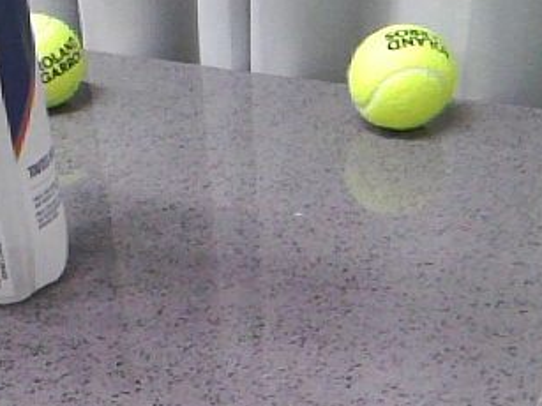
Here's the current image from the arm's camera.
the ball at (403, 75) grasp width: 0.068 m.
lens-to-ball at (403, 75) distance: 0.552 m.
